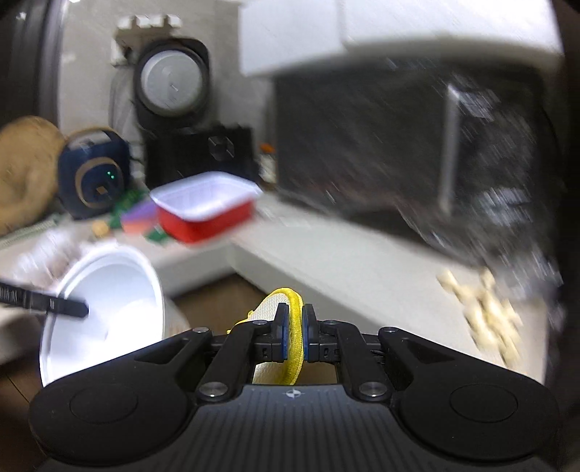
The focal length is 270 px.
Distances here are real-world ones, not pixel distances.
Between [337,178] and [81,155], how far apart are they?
59.0cm

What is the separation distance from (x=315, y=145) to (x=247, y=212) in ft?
0.560

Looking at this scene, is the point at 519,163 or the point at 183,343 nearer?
the point at 183,343

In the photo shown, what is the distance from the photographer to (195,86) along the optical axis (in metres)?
0.741

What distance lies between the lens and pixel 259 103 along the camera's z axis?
2.416 ft

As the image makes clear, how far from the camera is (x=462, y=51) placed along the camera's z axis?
8.19 inches

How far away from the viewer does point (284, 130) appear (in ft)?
1.667

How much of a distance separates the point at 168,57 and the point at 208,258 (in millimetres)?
708

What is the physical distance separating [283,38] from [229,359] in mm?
513

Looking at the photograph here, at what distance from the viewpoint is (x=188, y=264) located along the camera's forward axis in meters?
0.384

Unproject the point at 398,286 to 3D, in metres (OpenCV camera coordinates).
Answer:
(0.120, 0.045, 0.294)

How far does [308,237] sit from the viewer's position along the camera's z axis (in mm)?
427

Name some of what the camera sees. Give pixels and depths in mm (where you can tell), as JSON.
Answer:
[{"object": "blue cooker", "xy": [96, 179], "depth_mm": 505}, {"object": "black rice cooker", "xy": [170, 86], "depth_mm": 685}, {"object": "yellow-edged mesh net", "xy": [295, 327]}]

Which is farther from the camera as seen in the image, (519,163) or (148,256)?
(148,256)

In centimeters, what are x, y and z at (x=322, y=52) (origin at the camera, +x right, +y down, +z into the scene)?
(4.6, -30.5, 34.6)

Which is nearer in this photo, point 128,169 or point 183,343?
point 183,343

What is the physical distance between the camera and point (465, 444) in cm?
3.5

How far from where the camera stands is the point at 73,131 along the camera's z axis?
1.923ft
